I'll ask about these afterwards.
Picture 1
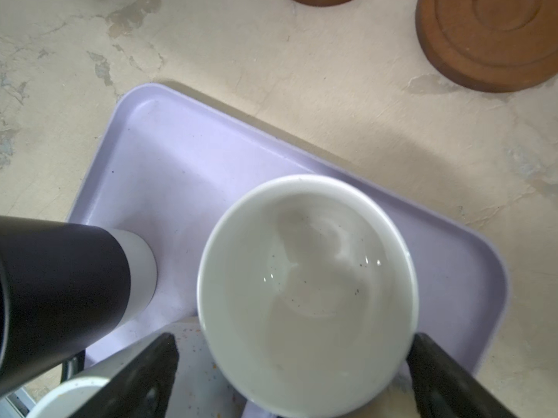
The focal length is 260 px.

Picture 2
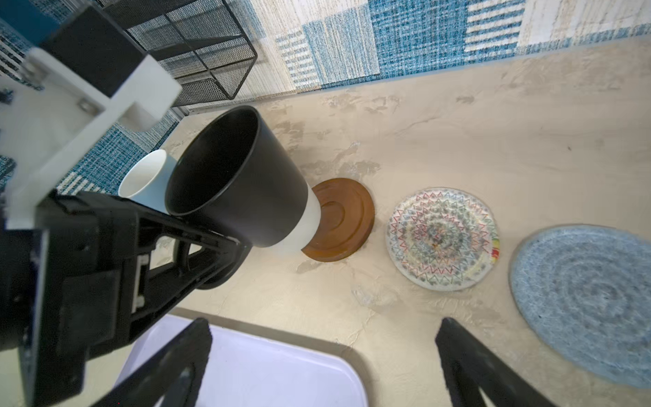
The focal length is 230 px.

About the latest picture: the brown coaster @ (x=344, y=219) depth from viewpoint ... 289 mm
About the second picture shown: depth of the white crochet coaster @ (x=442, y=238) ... 237 mm
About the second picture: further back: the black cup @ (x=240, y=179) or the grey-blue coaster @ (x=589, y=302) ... The grey-blue coaster
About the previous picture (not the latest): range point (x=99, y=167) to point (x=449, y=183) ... 271 mm
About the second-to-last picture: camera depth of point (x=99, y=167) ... 225 mm
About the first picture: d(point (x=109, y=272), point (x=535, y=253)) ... 267 mm
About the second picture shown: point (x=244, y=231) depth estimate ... 171 mm
